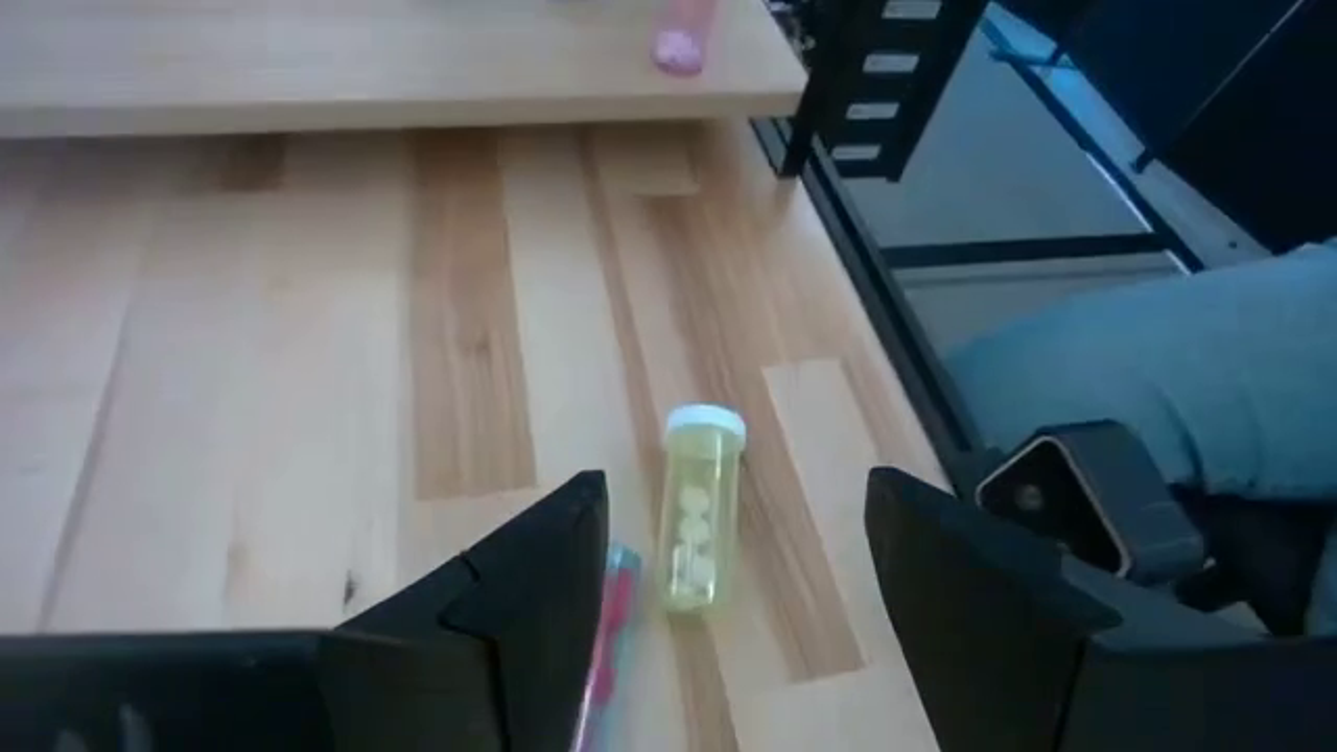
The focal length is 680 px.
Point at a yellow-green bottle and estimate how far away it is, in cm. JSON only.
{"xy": [702, 427], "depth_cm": 21.3}
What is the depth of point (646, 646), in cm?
19.4
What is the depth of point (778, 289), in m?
0.28
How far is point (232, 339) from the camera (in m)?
0.23
